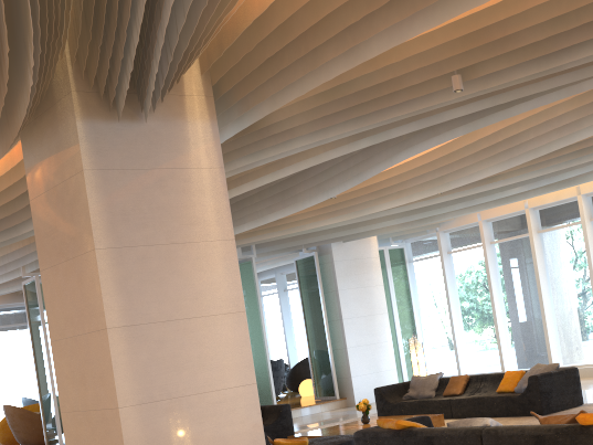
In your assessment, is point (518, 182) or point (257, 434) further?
point (518, 182)

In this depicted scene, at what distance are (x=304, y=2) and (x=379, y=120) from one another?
2.66 metres

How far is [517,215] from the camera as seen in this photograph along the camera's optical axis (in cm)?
2002

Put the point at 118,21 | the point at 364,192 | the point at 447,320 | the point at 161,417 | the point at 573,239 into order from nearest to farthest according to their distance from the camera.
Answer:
the point at 118,21 → the point at 161,417 → the point at 364,192 → the point at 573,239 → the point at 447,320

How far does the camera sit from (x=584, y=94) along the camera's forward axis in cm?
1115

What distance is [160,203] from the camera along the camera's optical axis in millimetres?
8223

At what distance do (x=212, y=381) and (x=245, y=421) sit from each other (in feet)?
1.49

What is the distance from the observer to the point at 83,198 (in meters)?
7.96

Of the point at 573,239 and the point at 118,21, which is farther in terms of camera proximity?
the point at 573,239

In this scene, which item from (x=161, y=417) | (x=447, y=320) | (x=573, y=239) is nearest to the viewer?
(x=161, y=417)

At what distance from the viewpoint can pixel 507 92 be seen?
9284 millimetres

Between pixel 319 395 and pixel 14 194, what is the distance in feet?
35.5

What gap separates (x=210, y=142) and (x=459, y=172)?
665cm

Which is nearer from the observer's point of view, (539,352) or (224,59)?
(224,59)

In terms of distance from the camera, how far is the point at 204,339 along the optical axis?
26.9ft

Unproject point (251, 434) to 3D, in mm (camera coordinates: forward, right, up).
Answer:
(8267, -386, -1795)

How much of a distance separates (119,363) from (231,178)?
503cm

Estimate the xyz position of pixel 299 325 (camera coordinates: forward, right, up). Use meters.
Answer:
(26.96, 0.09, -2.83)

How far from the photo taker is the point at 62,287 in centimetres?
846

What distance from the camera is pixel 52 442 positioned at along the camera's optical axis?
1788cm

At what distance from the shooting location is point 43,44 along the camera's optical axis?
22.2 feet

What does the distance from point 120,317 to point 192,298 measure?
642 mm

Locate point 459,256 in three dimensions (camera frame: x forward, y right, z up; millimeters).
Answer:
(21513, 3617, -750)
